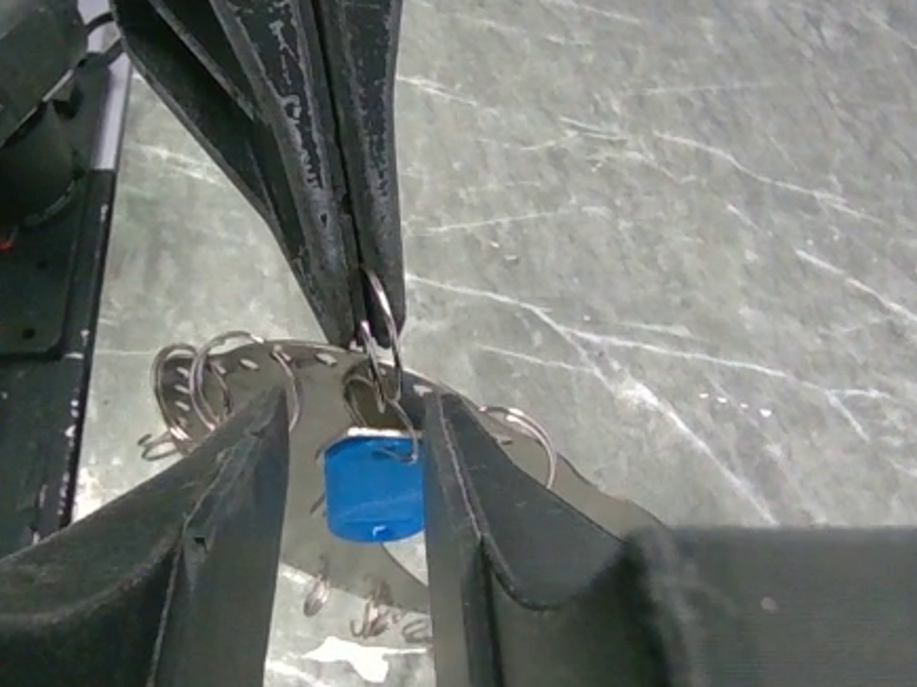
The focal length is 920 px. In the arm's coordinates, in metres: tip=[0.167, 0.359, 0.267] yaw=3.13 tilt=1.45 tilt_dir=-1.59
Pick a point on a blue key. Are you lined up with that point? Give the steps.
Blue key: at (372, 462)
Going straight down, the gripper lands at: (356, 438)
Error right in the picture ≈ 0.003 m
Error up in the picture ≈ -0.004 m
Picture right, in the arm's axes = (cos(yaw), sin(yaw)) = (cos(3.13), sin(3.13)) = (-1.000, 0.012)
Picture up, in the arm's axes = (-sin(yaw), cos(yaw)) = (-0.012, -1.000)
Move = error right × picture right + error up × picture up = 0.003 × (-1.000, 0.012) + (-0.004) × (-0.012, -1.000) = (-0.003, 0.004) m
Target = tip + move = (0.167, 0.359) + (-0.003, 0.004) = (0.164, 0.363) m
Distance to move = √((-0.003)² + 0.004²) = 0.005 m
Lined up (within 0.02 m)? 0.005 < 0.02, so yes
